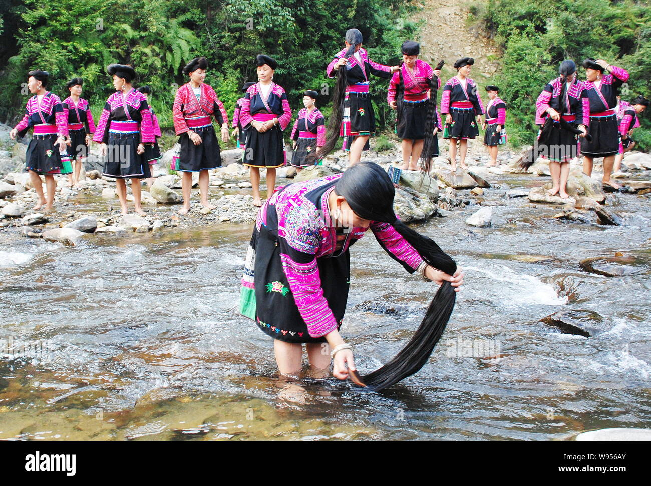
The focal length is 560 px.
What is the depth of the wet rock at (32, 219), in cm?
732.0
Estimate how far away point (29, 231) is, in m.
6.633
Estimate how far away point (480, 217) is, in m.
7.016
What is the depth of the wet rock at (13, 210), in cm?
776.6
